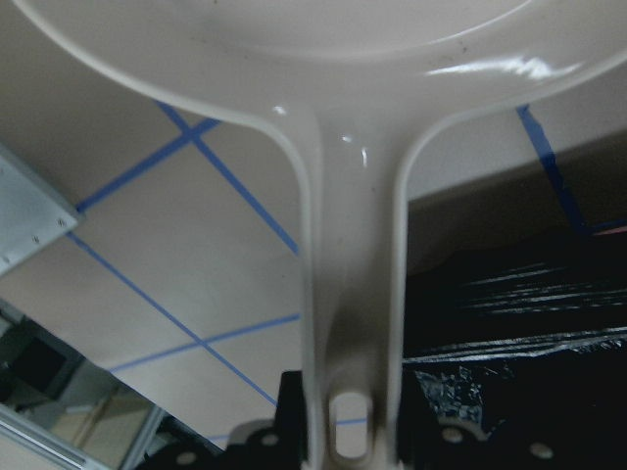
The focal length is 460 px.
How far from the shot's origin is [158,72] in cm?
13.9

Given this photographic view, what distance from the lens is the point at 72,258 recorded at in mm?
542

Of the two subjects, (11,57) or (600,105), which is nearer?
(600,105)

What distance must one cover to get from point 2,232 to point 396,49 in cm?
51.5

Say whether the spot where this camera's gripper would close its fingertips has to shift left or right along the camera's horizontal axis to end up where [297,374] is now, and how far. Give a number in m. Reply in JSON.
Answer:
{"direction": "left", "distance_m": 0.018}

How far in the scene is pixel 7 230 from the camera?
19.92 inches

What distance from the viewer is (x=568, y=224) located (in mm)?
365

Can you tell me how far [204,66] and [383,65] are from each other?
0.06m

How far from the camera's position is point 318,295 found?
0.14 m

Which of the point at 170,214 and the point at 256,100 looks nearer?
the point at 256,100

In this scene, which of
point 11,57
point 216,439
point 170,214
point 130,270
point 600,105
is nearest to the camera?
point 600,105

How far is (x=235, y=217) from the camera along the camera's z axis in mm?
442

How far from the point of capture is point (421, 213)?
391 mm

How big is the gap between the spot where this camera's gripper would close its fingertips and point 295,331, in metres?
0.39

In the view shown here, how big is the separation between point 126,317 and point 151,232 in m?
0.18

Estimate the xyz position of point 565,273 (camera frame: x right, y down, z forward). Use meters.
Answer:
(0.196, 0.029, 0.355)

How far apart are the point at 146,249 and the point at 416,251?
29.2 centimetres

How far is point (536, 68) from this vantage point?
15.3cm

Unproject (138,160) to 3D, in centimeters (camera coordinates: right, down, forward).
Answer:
(-16.2, -7.0, 41.8)

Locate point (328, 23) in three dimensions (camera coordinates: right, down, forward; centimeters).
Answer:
(0.5, -7.9, 16.8)

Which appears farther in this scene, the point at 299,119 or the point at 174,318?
the point at 174,318

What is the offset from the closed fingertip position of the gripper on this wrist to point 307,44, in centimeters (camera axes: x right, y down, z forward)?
(-1.5, -13.0, 1.0)

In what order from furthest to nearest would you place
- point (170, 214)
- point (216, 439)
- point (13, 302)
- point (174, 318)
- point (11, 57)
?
1. point (216, 439)
2. point (13, 302)
3. point (174, 318)
4. point (170, 214)
5. point (11, 57)

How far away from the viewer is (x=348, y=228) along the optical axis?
0.14 meters

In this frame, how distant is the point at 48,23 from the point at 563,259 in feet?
1.22

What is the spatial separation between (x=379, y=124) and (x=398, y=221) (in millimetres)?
32

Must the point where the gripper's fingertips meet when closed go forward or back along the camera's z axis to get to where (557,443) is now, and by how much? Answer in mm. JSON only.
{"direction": "back", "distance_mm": 54}
